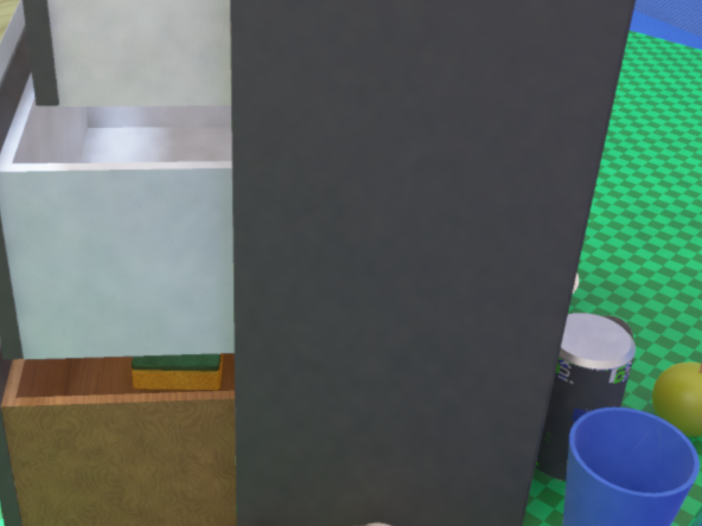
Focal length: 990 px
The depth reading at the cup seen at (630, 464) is 71cm.
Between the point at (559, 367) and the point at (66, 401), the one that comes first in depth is the point at (66, 401).
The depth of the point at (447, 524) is 72cm.
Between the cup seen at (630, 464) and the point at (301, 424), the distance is 24cm.
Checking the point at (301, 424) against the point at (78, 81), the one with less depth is the point at (78, 81).
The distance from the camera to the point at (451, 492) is 70cm.
